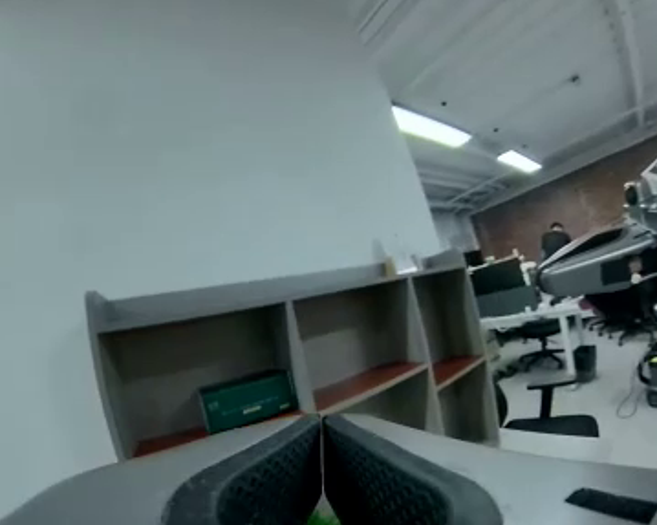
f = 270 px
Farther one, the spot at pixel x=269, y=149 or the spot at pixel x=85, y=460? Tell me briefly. That's the spot at pixel x=269, y=149.
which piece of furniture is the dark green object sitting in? the grey shelf unit
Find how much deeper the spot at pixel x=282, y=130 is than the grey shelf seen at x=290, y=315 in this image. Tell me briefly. by 275 millimeters
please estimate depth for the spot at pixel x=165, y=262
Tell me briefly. Roughly 518 millimeters from the viewpoint.
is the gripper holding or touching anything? It doesn't appear to be holding anything; the fingers just meet each other.
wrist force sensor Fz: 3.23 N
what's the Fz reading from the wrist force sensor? The wrist force sensor reads 3.23 N on Fz.
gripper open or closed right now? The gripper is closed, with its fingertips together.
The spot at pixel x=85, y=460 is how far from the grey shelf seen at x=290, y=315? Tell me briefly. Around 499 millimeters.
